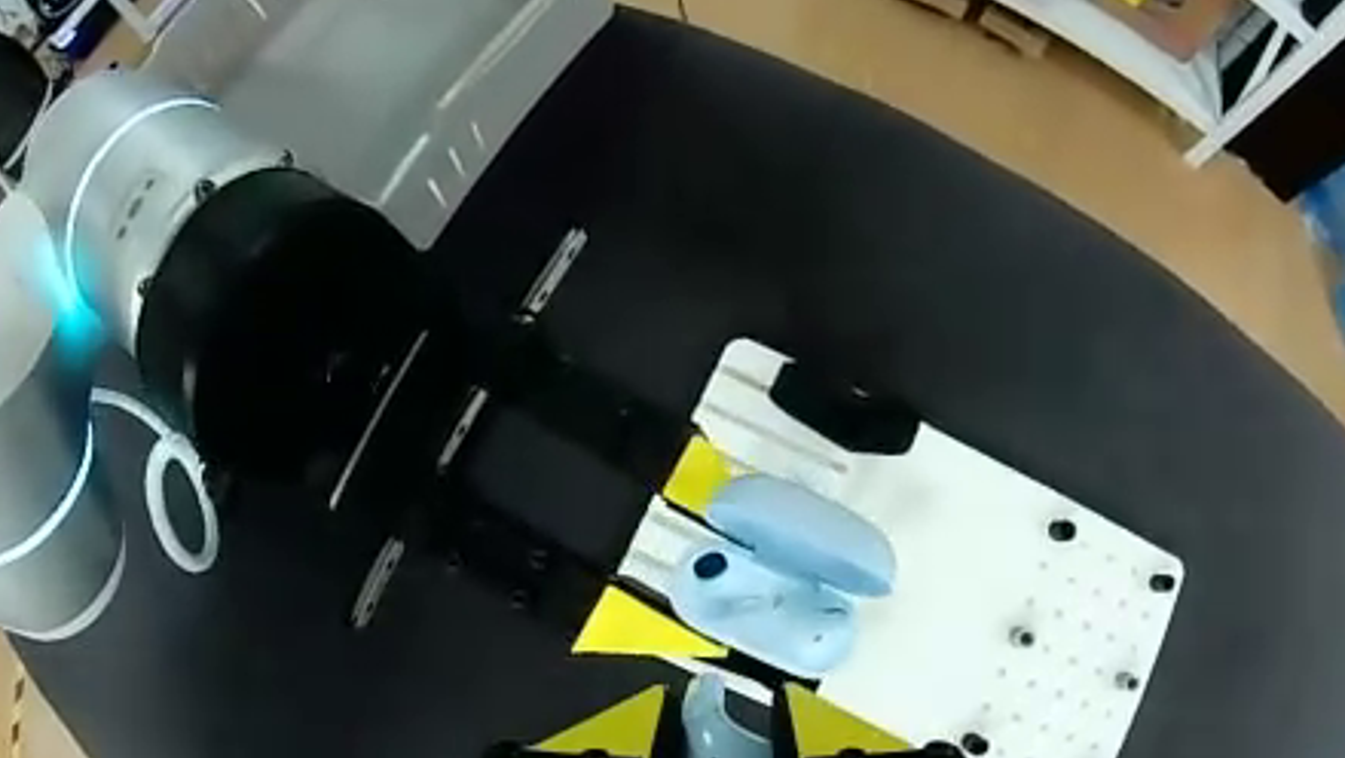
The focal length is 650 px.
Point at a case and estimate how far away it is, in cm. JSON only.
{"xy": [787, 551], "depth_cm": 15.0}
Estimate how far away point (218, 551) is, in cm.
28.4
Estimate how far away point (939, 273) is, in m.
0.342
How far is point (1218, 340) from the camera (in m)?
0.353
